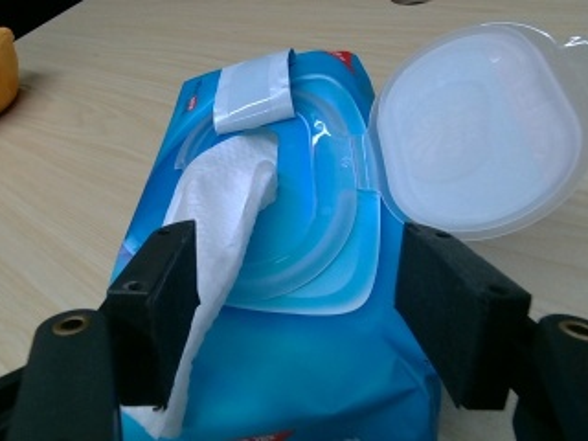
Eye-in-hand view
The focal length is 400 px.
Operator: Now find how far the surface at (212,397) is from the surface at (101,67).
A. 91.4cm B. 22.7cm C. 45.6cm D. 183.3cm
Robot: C.
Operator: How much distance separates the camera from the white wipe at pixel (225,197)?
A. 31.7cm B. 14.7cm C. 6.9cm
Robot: B.
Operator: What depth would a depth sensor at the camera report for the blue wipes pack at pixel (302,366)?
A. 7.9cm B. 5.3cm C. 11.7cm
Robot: C.
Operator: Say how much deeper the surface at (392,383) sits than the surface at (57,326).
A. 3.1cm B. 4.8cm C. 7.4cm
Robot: B.
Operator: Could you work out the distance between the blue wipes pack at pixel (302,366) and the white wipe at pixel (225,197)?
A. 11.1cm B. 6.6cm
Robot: B.
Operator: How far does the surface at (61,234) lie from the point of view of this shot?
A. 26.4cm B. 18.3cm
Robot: A.
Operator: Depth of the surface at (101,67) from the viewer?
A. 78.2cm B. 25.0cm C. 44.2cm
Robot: C.
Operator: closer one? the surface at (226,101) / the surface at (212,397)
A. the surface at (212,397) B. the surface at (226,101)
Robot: A.
